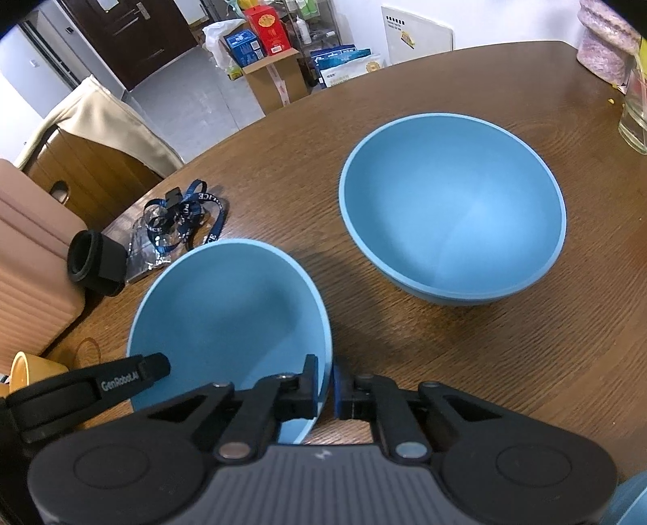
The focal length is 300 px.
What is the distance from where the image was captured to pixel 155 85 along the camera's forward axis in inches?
100.22

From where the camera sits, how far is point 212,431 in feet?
0.221

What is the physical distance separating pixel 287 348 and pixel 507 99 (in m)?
0.383

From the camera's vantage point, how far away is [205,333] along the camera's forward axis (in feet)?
0.654

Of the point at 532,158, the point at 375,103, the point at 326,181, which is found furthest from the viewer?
the point at 375,103

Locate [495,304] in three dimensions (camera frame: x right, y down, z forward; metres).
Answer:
(0.126, 0.011, 0.197)

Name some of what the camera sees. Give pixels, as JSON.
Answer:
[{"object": "glass", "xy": [635, 117]}]

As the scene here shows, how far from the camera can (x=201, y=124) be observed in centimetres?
175.2

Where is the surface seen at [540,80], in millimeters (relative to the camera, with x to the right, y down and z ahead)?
(317, -308, 271)

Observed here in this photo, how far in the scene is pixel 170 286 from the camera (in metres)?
0.177

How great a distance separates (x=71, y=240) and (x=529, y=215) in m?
0.480

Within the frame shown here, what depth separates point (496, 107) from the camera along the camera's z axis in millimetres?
266

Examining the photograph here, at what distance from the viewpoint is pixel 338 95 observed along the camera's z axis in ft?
1.074

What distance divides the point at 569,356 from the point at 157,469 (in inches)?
9.83

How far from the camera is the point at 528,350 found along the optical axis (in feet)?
0.586

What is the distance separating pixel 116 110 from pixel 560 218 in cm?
56.1

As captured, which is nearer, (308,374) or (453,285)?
(308,374)

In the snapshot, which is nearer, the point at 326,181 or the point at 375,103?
the point at 326,181
